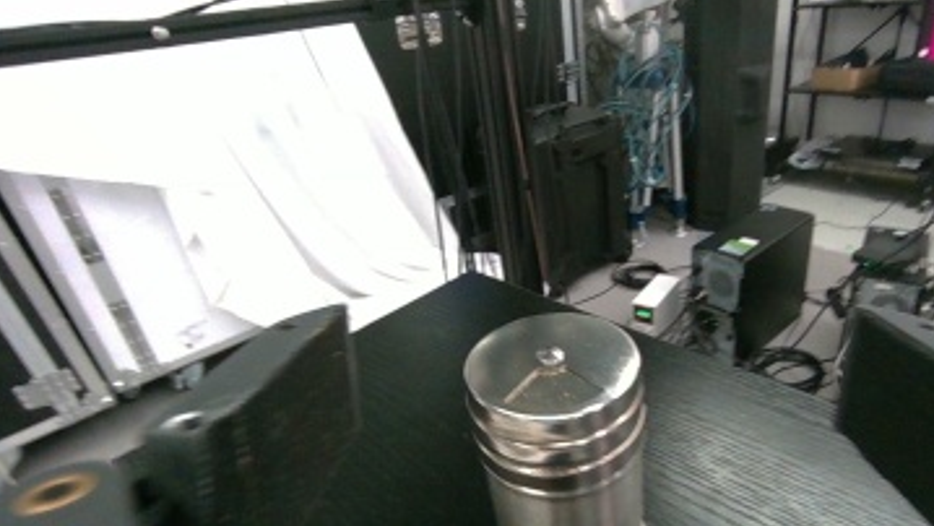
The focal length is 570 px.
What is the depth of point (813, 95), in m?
2.822
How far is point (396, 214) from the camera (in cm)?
186.9
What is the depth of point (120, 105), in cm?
135.2
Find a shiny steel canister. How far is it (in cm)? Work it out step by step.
Position in the image: (552, 368)
Edges: (487, 470), (640, 456)
Size in the image = √((640 − 487)² + (470 − 456)²) = 154 px
Physical size ≈ 3.5 cm
Distance from the camera = focal length × physical size ÷ size in the image = 570 × 3.5 ÷ 154 = 13.0 cm
